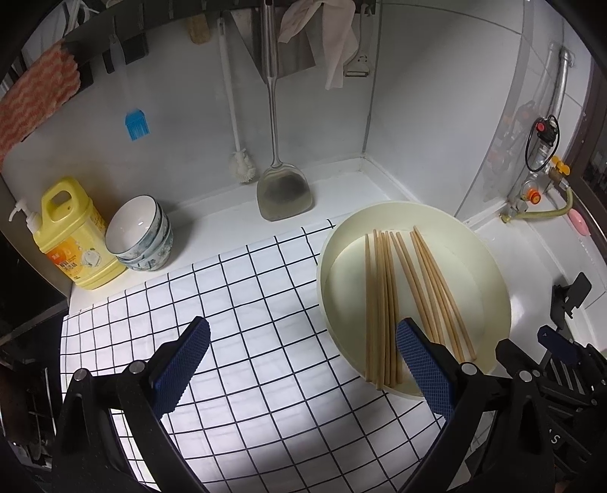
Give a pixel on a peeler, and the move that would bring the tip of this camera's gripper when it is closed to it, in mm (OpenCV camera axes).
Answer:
(359, 61), offset (87, -336, 134)

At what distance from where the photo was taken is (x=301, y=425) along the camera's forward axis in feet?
0.74

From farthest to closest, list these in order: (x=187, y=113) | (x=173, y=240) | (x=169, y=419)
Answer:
(x=173, y=240), (x=187, y=113), (x=169, y=419)

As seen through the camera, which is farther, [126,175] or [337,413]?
[126,175]

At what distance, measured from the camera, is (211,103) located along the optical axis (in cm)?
28.5

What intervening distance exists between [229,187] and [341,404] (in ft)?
1.34

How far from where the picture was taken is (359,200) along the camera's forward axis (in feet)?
1.51

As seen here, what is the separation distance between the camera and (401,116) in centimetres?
34.9

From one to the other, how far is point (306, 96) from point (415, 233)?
305mm

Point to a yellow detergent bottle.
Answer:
(72,231)

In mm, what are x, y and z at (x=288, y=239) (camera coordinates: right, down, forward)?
(-23, -23, 372)

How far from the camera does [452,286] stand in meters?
0.31

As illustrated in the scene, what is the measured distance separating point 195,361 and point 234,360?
213mm

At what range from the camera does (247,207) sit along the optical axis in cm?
44.7

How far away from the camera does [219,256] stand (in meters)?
0.35

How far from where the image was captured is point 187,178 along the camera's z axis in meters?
0.37

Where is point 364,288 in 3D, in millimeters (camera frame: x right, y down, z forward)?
(84, 48, 315)

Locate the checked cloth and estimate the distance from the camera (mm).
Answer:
(235, 303), 323 mm

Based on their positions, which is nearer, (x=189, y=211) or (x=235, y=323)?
(x=235, y=323)

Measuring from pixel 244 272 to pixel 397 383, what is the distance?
26.6 cm
